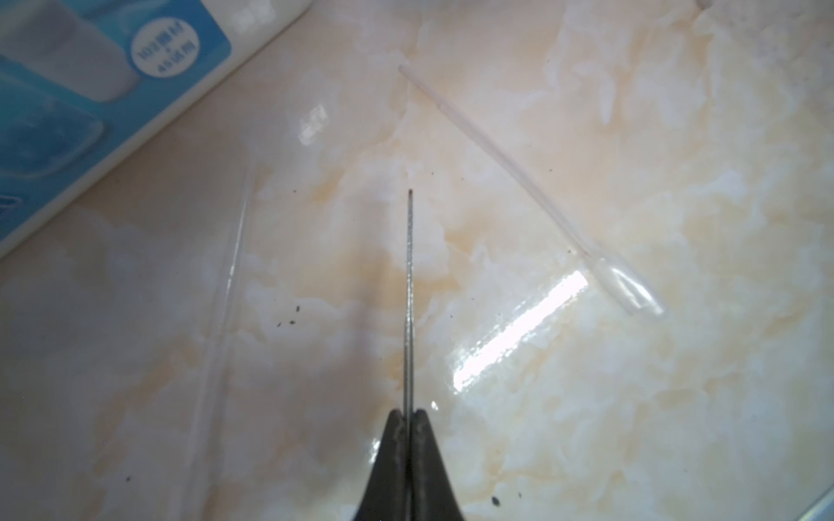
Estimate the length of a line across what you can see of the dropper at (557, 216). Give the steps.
True size ≈ 12.9 cm
Edge pixels: (438, 93), (655, 317)
Apparent size = √((655 − 438)² + (317 − 93)²) = 312 px
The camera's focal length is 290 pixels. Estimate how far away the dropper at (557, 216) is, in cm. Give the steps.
Distance from the camera = focal length × true size / apparent size = 290 × 12.9 / 312 = 12.0 cm
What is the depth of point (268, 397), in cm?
11.5
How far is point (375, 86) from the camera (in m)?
0.118
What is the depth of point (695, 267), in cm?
12.7
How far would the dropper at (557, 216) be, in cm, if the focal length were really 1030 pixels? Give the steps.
Distance from the camera = focal length × true size / apparent size = 1030 × 12.9 / 312 = 42.6 cm
